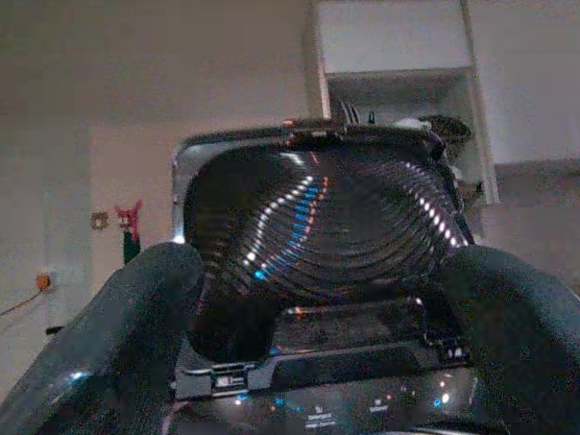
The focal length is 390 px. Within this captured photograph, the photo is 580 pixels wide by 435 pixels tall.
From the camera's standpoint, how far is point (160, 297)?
0.07 meters

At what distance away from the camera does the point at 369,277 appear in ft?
2.02

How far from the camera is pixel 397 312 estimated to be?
0.61 m

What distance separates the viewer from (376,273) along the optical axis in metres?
0.62

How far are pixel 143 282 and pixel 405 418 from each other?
0.61m

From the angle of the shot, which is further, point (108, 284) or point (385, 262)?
point (385, 262)

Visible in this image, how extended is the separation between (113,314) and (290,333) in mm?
559

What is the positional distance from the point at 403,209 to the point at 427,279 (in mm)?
121

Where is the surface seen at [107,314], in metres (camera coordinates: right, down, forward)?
(-0.031, 0.016, 0.066)

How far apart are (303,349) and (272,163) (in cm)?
31.7

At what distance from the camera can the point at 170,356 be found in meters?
0.08

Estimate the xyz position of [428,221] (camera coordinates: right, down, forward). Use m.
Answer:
(0.232, 0.007, 0.652)

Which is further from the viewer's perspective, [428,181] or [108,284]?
[428,181]

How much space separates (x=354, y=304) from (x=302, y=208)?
0.17 meters

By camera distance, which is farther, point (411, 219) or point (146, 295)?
point (411, 219)

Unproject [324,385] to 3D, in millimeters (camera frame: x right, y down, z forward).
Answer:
(52, 255, 589)

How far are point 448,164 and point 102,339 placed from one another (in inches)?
31.18

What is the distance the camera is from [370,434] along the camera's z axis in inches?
22.25

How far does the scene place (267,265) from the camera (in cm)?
60.9

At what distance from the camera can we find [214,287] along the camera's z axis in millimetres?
599

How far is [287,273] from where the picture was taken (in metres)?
0.61
